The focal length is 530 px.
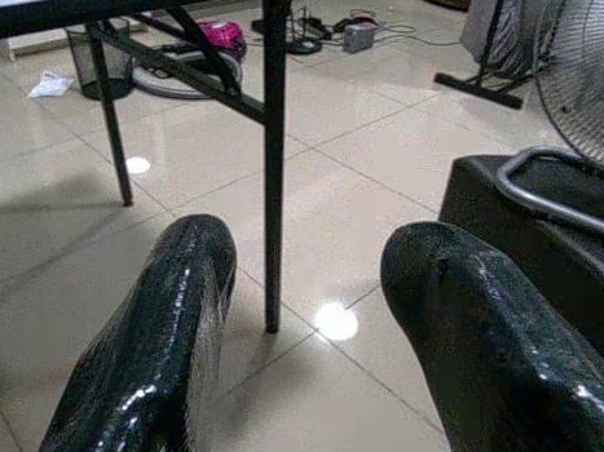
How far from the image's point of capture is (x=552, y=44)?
82.8cm

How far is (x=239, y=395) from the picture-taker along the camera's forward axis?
918 mm

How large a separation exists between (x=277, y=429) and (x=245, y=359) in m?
0.148

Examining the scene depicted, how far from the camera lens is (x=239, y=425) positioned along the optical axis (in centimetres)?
87.7

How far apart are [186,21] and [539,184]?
2.114 ft

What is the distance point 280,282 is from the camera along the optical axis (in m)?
0.968

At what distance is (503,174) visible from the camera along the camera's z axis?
0.911m

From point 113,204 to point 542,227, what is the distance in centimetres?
97.4

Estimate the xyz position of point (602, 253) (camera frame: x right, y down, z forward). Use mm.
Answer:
(447, 41, 808)

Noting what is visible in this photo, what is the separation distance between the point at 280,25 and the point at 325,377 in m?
0.608

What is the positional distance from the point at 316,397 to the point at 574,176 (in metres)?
0.603

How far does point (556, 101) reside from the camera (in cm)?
85.9

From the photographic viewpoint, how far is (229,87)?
805 mm

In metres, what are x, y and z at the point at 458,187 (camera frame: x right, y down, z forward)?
(0.299, -0.074, 1.022)

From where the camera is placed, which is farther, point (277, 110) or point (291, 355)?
point (291, 355)

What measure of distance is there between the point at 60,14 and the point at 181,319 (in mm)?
466

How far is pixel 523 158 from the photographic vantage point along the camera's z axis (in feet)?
3.163

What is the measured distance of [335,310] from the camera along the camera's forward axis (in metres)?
1.081

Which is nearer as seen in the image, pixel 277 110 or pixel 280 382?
pixel 277 110

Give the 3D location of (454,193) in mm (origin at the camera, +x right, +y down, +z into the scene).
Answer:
(296, -65, 1039)
